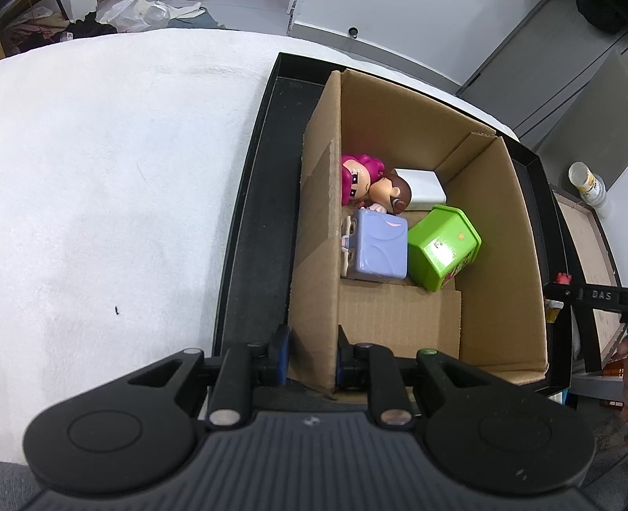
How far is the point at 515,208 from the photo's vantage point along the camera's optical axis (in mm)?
182

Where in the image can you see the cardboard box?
[506,252]

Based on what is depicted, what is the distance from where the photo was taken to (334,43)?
104.0 centimetres

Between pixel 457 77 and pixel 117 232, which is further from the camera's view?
pixel 457 77

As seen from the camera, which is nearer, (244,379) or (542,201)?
(244,379)

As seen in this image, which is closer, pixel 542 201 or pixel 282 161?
pixel 282 161

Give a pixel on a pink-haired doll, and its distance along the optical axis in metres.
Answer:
(359, 179), 0.209 metres

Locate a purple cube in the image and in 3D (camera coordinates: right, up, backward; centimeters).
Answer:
[379,250], at (4.4, 0.9, -18.6)

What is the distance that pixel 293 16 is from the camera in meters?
0.94

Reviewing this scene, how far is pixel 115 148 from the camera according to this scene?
203 mm

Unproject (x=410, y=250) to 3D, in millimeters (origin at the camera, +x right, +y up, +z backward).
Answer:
(73, 10, -206)

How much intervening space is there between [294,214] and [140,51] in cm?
29.5

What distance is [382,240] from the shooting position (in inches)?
7.39

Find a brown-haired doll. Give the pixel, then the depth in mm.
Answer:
(393, 193), 206 mm

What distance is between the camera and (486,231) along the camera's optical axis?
0.21 m

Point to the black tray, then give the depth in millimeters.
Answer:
[259,220], 221 millimeters

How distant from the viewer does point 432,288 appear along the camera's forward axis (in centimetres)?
20.5

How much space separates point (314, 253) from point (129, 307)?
0.13 meters

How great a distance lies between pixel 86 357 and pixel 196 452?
17.3cm

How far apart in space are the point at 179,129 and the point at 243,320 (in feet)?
0.59

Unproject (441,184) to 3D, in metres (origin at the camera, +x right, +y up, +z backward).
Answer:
(0.131, 0.080, -0.266)

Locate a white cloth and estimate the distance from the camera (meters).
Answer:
(118, 177), 0.197 meters

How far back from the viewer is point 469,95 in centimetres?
115.1
